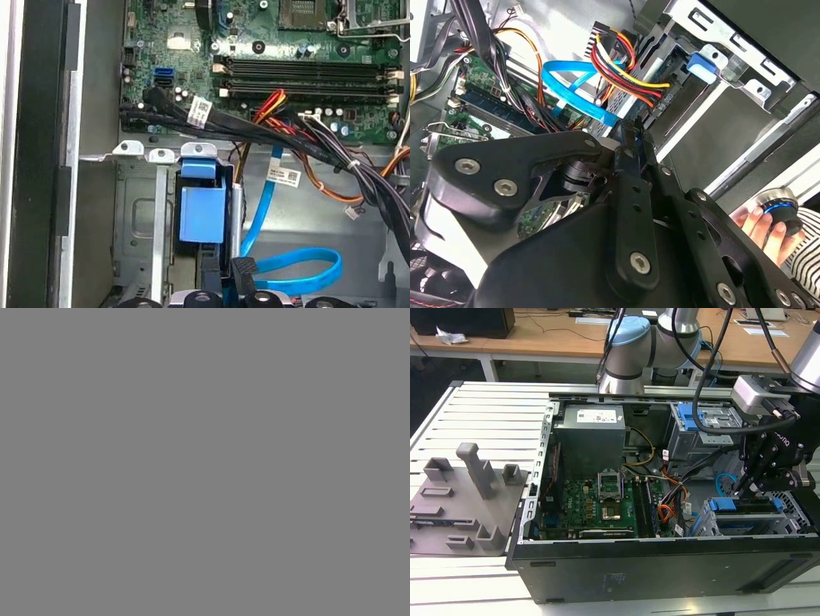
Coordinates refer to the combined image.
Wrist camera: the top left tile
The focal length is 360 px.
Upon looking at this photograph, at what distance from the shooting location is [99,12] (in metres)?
0.238

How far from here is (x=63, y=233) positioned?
16.3 centimetres

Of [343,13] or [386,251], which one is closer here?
[386,251]

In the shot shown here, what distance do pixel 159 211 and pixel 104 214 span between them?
133 mm

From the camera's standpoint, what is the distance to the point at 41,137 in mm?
157

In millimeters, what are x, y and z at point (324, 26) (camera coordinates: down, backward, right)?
(-112, -307, 105)

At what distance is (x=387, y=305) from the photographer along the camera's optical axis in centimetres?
32.0

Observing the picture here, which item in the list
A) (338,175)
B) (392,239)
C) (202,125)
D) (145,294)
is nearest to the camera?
(202,125)

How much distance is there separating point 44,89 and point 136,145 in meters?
0.048

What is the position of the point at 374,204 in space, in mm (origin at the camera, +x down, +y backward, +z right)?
(35, -248, 118)

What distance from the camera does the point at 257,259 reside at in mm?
328

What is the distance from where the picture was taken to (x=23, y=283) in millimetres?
157

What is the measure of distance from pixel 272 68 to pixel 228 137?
9.2 centimetres

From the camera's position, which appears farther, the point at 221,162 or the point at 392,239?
the point at 392,239

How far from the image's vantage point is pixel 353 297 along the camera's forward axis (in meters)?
0.326

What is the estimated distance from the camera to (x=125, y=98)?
1.002ft

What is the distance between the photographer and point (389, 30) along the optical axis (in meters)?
0.298

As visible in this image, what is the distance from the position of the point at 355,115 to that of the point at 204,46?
144 mm

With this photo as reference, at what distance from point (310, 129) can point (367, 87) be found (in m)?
0.082

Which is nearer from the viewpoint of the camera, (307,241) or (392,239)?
(392,239)

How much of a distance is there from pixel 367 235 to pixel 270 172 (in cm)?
12.6

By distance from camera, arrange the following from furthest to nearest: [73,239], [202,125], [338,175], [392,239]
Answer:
[338,175], [392,239], [202,125], [73,239]

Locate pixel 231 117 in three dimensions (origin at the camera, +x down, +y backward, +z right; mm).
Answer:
(-25, -236, 18)
